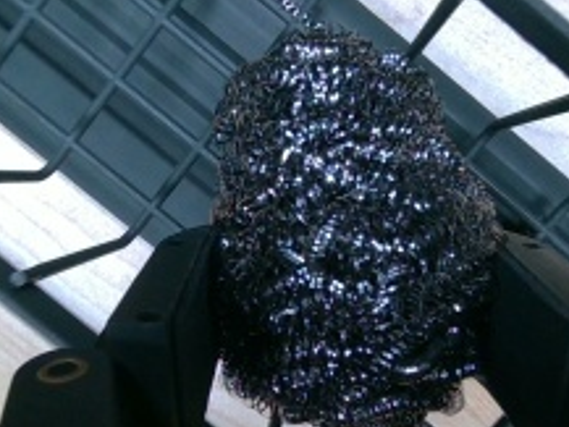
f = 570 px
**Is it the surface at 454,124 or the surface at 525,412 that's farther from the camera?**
the surface at 454,124

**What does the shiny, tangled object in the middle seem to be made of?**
Thin curled metal strands

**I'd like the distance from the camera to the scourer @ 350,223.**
7.6 centimetres

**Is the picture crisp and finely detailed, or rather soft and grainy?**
The picture is rather soft and grainy.

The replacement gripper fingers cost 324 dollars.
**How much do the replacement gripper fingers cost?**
They cost 324 dollars.

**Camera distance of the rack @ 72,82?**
17.2 centimetres

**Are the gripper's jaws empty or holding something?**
The jaws are holding something between them.

